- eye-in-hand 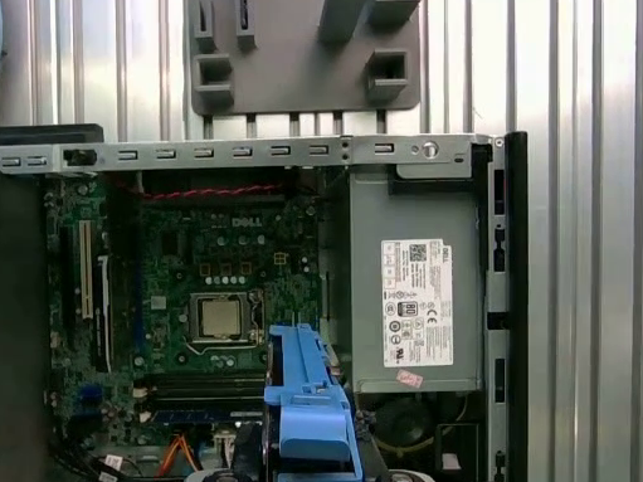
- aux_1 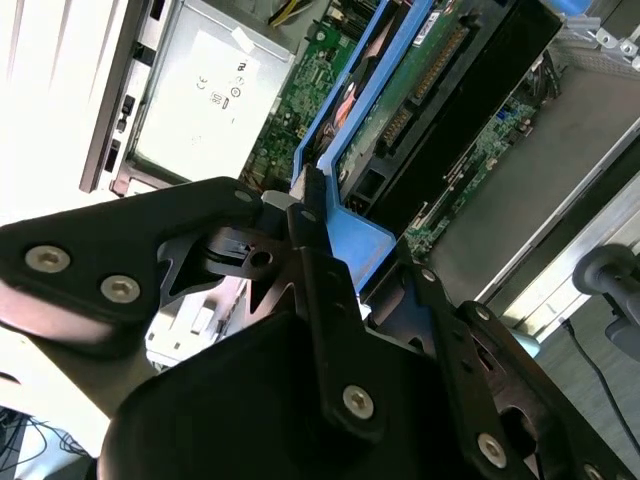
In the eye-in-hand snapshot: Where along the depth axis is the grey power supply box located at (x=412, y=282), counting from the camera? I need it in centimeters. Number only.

30

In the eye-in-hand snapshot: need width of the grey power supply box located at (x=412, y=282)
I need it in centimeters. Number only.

9

